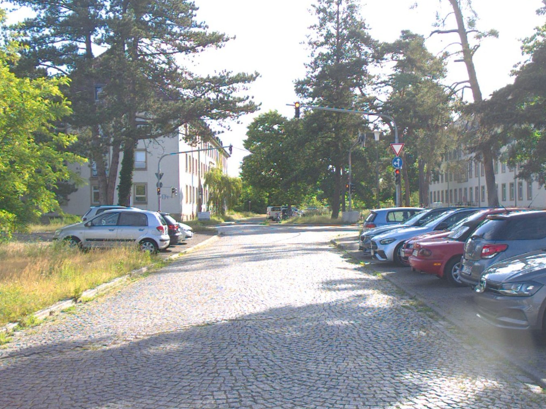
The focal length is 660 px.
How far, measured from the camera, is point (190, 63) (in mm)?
44769

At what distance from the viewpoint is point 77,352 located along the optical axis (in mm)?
7495

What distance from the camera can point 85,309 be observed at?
36.2 ft

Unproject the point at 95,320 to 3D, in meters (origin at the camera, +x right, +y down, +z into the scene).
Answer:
(-2.53, 1.58, 9.55)

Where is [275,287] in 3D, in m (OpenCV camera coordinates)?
(0.06, 1.53, 12.75)

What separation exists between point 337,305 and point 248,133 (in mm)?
70245

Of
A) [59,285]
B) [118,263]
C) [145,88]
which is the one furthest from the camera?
[145,88]

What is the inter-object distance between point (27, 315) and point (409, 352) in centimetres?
572

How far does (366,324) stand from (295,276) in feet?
19.5

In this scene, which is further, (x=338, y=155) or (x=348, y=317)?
(x=338, y=155)

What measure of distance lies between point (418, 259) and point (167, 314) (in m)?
5.44

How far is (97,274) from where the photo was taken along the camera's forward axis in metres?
14.2

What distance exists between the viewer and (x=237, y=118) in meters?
41.9

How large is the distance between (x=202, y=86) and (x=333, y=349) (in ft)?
128

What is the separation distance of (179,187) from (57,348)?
210ft

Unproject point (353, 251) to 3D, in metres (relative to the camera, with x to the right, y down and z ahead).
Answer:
(2.90, 1.60, 23.65)

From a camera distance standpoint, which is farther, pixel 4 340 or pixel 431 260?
pixel 431 260

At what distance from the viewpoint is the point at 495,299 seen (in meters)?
7.64

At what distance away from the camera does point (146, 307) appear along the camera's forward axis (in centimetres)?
1069

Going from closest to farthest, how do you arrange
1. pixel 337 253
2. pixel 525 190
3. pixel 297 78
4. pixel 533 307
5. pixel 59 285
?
pixel 533 307 → pixel 59 285 → pixel 337 253 → pixel 297 78 → pixel 525 190

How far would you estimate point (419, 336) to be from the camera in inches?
309

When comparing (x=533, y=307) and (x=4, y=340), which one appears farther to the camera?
(x=4, y=340)

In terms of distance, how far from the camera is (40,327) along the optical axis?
9392 millimetres
